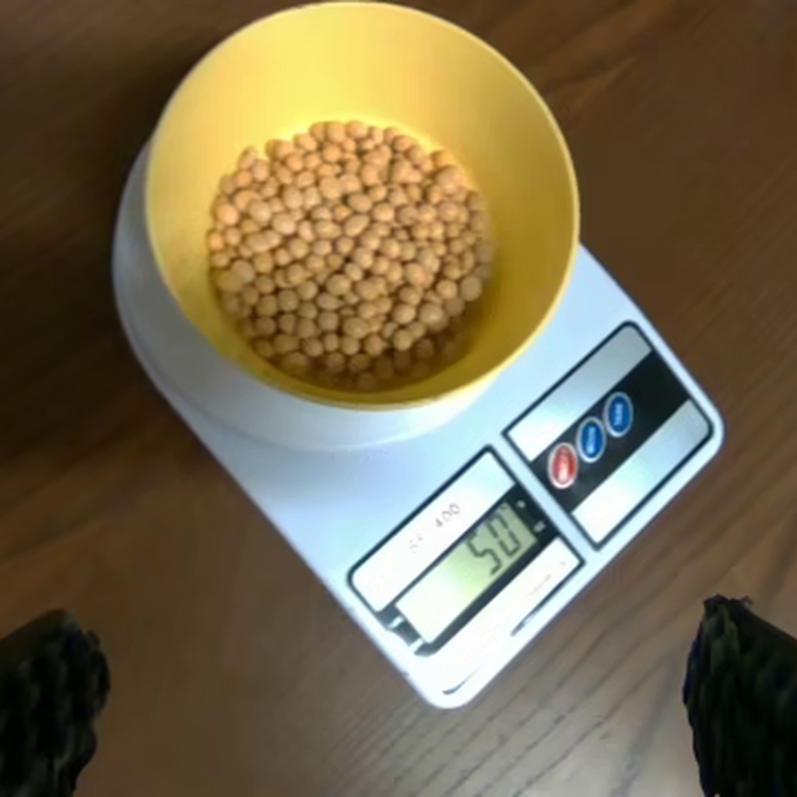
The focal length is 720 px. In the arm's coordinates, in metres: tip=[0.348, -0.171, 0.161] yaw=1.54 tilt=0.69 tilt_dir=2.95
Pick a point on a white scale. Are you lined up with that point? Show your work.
White scale: pixel (330, 499)
Where the gripper would land if lowered straight down: (336, 600)
Offset right in the image: about -0.004 m
Offset up in the image: about 0.033 m
Image right, in the arm's axes = (cos(yaw), sin(yaw)) = (cos(1.54), sin(1.54)) = (0.031, 1.000)
Image up, in the arm's axes = (-sin(yaw), cos(yaw)) = (-1.000, 0.031)
Move = offset right * image right + offset up * image up = -0.004 * (0.031, 1.000) + 0.033 * (-1.000, 0.031) = (-0.033, -0.003) m
New position = tip + move = (0.348, -0.171) + (-0.033, -0.003) = (0.315, -0.174) m
Length of the move = sqrt((-0.033)^2 + (-0.003)^2) = 0.033 m
Lined up (within 0.02 m)? 0.033 >= 0.02, so no
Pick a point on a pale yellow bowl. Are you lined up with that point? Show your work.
Pale yellow bowl: pixel (539, 164)
Where the gripper would land if lowered straight down: (336, 600)
Offset right in the image: about 0.053 m
Offset up in the image: about 0.129 m
Image right, in the arm's axes = (cos(yaw), sin(yaw)) = (cos(1.54), sin(1.54)) = (0.031, 1.000)
Image up, in the arm's axes = (-sin(yaw), cos(yaw)) = (-1.000, 0.031)
Move = offset right * image right + offset up * image up = 0.053 * (0.031, 1.000) + 0.129 * (-1.000, 0.031) = (-0.127, 0.057) m
New position = tip + move = (0.348, -0.171) + (-0.127, 0.057) = (0.221, -0.114) m
Length of the move = sqrt((-0.127)^2 + 0.057^2) = 0.139 m
Lined up (within 0.02 m)? 0.139 >= 0.02, so no
